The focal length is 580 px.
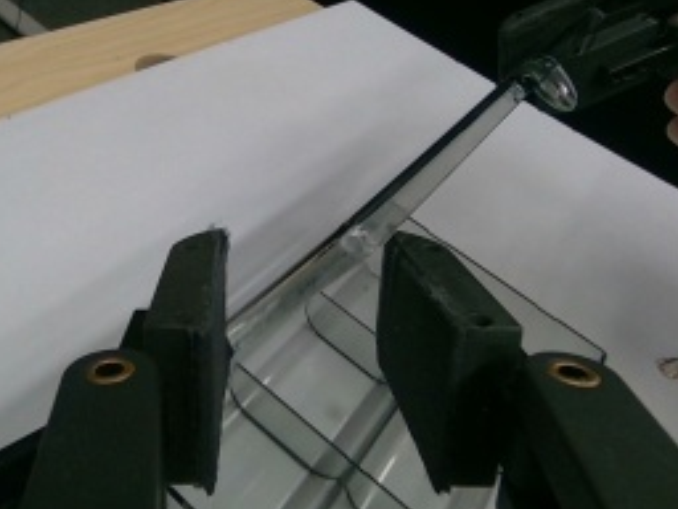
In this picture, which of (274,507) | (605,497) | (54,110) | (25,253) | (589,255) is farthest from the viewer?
(589,255)

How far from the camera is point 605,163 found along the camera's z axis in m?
0.521

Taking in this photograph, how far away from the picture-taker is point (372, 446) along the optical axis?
252 mm

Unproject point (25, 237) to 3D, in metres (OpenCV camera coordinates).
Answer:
(-0.151, -0.008, 0.258)

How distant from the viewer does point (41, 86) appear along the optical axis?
366 millimetres

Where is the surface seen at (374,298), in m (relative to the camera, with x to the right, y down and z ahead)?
(0.018, 0.023, 0.313)

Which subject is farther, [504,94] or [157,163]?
[157,163]

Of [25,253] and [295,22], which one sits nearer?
[25,253]

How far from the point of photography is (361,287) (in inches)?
12.37

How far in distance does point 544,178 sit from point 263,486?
1.118ft

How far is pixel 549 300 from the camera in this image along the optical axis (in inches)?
14.53

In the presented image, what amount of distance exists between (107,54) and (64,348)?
279mm

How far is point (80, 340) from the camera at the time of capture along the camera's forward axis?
0.234 meters

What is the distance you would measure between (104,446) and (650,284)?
16.94 inches

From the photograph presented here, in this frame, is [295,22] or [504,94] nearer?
[504,94]

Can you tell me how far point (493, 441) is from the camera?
0.263ft

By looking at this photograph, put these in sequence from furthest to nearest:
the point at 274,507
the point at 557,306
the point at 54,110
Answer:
the point at 557,306 → the point at 54,110 → the point at 274,507

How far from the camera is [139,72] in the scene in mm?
378

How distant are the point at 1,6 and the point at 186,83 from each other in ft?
4.892

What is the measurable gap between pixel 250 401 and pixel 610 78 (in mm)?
185

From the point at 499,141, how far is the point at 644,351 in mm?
193

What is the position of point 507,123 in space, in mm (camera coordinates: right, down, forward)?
(139, -111, 509)

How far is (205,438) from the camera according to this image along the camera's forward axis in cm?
7.5
